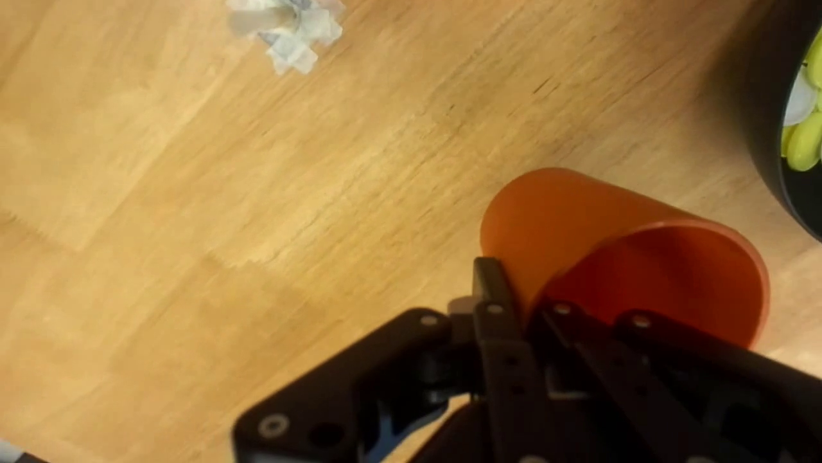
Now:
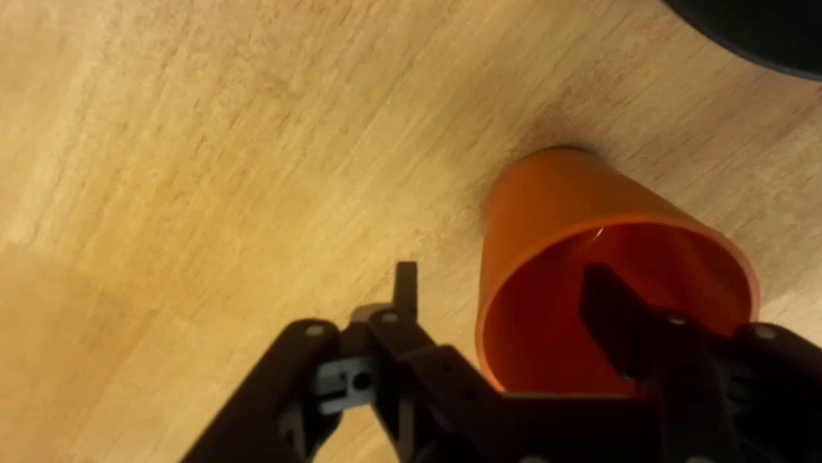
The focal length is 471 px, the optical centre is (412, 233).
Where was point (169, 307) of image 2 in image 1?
[353, 319]
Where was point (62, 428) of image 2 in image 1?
[220, 403]
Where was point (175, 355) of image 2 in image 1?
hidden
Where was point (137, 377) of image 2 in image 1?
[302, 368]
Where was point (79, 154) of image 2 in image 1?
[334, 208]
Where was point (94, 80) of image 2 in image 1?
[369, 164]
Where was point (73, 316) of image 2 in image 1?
[273, 318]
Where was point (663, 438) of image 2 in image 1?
on the gripper
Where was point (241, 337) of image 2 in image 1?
hidden
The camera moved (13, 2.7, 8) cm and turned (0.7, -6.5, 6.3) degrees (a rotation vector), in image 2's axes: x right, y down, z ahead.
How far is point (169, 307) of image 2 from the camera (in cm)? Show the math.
Match in image 1: (353, 319)
Lens distortion: small
Without the rotation = (353, 319) rotated by (-0.7, 6.5, -6.3) degrees = (417, 327)
Disparity in x = 417 − 169 = 248 px
Pixels from centre = 417 − 412 = 5 px
Depth = (focal length × move right − pixels from centre × move ahead) / disparity = (471 × 13 − 5 × 8) / 248 = (6123 − 40) / 248 = 6083 / 248 = 24.5 cm
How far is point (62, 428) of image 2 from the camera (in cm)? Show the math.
Match in image 1: (220, 403)
Lens distortion: small
Without the rotation = (220, 403) rotated by (-0.7, 6.5, -6.3) degrees = (298, 420)
Disparity in x = 298 − 62 = 236 px
Pixels from centre = 298 − 412 = -114 px
Depth = (focal length × move right − pixels from centre × move ahead) / disparity = (471 × 13 − (-114) × 8) / 236 = (6123 − (-912)) / 236 = 7035 / 236 = 29.8 cm
